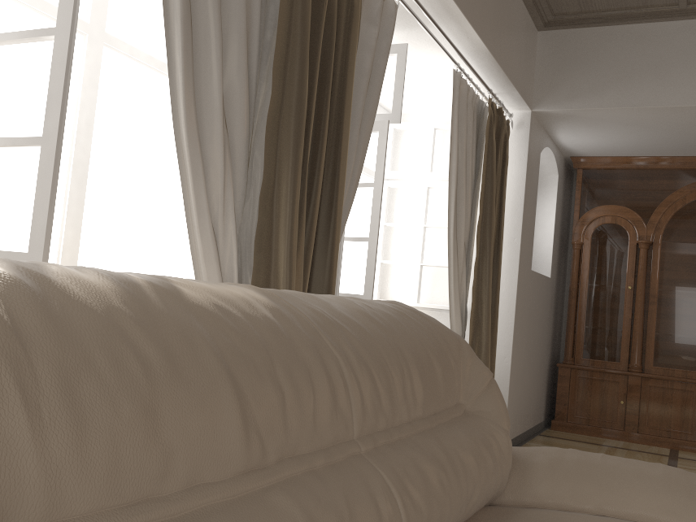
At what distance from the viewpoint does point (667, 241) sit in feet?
19.0

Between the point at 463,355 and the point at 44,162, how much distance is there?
1.11 m

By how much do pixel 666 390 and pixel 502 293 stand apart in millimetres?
1834

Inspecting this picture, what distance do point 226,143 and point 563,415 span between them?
4.72 metres

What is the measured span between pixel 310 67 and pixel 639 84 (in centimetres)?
308

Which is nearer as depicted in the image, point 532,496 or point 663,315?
point 532,496

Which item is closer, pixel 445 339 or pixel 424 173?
pixel 445 339

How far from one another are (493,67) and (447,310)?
166cm

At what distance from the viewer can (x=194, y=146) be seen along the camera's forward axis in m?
1.95

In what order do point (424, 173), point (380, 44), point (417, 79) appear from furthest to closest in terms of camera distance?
point (424, 173), point (417, 79), point (380, 44)

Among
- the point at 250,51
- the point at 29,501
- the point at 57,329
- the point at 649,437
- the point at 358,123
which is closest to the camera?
the point at 29,501

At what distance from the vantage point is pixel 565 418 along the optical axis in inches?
234

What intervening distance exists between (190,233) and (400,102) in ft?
6.28

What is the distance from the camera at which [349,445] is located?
43.1 inches

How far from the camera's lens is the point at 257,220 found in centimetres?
230

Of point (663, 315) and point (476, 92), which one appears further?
point (663, 315)

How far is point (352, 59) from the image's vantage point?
2.57 metres

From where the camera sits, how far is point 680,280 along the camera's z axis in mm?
5727

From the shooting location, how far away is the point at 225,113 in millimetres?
2110

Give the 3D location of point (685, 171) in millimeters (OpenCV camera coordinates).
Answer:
(2706, -720, 5784)

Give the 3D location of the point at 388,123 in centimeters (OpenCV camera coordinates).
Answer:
(20, -67, 353)

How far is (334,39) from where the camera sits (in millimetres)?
2483

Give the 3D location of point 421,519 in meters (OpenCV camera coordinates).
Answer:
(0.12, 0.41, 1.14)
